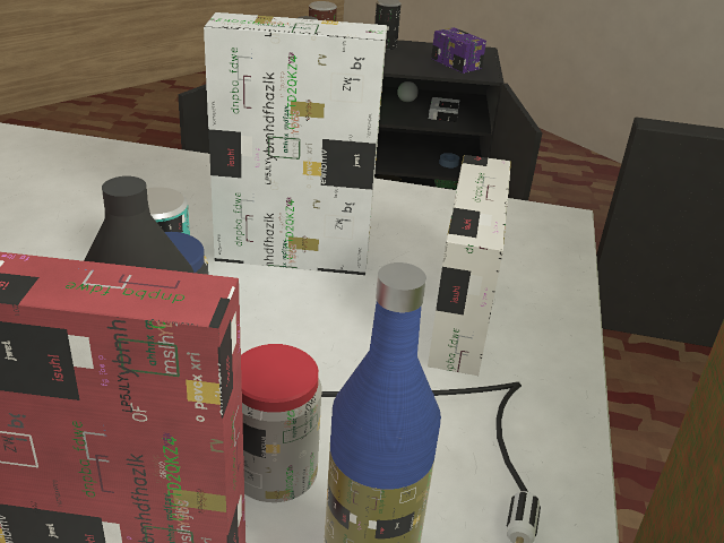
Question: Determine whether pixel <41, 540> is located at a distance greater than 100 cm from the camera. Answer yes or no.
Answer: no

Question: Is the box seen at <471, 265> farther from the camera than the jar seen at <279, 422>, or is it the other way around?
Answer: Of the box seen at <471, 265> and the jar seen at <279, 422>, the more distant from the viewpoint is the box.

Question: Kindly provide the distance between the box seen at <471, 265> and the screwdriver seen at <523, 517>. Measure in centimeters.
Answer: Measured in 3D, the distance from the box seen at <471, 265> to the screwdriver seen at <523, 517> is 24.6 cm.

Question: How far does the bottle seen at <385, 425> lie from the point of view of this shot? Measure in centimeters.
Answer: In camera coordinates, the bottle seen at <385, 425> has a depth of 51.8 cm.

